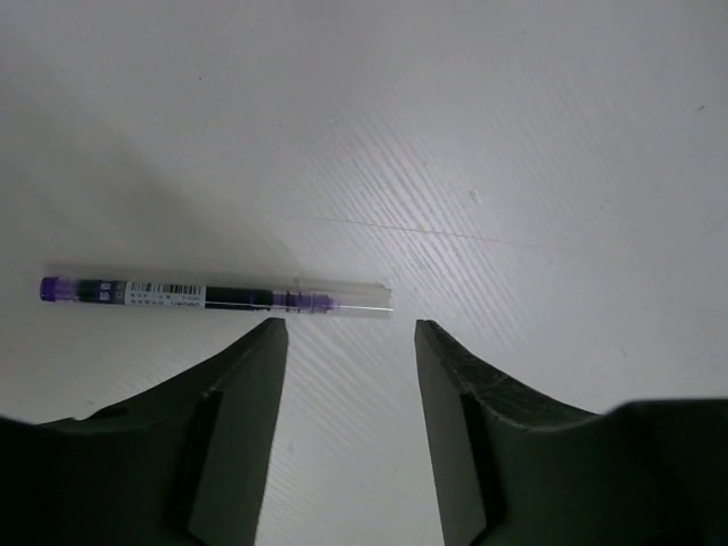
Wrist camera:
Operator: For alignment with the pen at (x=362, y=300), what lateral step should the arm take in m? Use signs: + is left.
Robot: -0.004
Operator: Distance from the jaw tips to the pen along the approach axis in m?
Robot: 0.043
